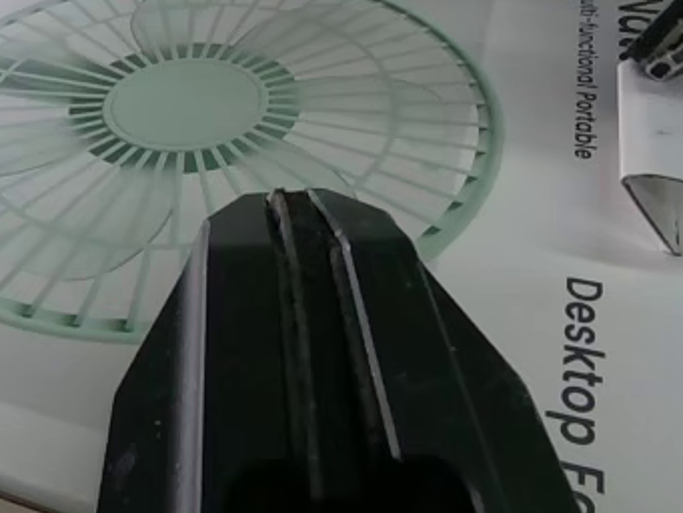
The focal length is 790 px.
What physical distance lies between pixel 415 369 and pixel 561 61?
0.331 feet

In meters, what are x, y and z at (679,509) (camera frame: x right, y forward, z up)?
(0.034, 0.087, -0.025)

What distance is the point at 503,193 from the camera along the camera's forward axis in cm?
12.3

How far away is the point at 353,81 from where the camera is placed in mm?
146

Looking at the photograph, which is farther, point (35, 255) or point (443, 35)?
point (443, 35)

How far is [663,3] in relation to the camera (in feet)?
0.552

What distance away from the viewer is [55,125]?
133mm

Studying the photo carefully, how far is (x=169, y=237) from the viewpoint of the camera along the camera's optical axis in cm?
11.4

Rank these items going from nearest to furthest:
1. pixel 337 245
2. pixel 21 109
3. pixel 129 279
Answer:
pixel 337 245 → pixel 129 279 → pixel 21 109

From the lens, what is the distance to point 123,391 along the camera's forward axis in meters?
0.075

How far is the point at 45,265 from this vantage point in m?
0.109

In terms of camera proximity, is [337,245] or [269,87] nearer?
[337,245]

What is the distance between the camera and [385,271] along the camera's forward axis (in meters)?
0.082

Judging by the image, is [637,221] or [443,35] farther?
[443,35]

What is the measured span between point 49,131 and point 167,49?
0.033 metres

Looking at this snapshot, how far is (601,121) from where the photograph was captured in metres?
0.138

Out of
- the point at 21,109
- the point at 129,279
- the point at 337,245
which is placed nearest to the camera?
the point at 337,245

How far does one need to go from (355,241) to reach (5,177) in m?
0.068

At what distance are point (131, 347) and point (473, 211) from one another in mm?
54

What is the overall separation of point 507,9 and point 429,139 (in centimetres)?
5.1

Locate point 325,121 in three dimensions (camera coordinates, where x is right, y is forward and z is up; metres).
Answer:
(-0.003, 0.136, 0.024)

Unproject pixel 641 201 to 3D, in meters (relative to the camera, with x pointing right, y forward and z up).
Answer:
(0.043, 0.120, 0.008)

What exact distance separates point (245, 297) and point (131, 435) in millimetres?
16
